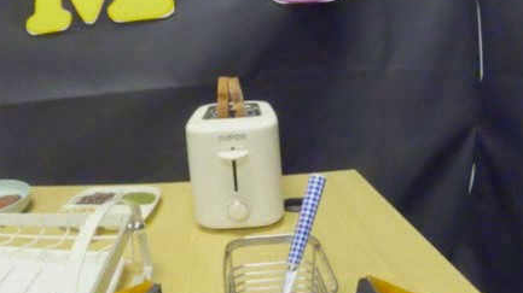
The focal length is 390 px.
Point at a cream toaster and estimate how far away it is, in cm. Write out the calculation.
Location: (231, 138)
Edges: (189, 168), (281, 162)
Apparent span = √((281 - 189)² + (168 - 162)²) = 92 px
True span ≈ 11.9 cm
Distance from the camera = focal length × true span / apparent span = 390 × 11.9 / 92 = 50.4 cm
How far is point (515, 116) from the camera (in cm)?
70.7
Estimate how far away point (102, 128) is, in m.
0.803
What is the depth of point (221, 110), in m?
0.564
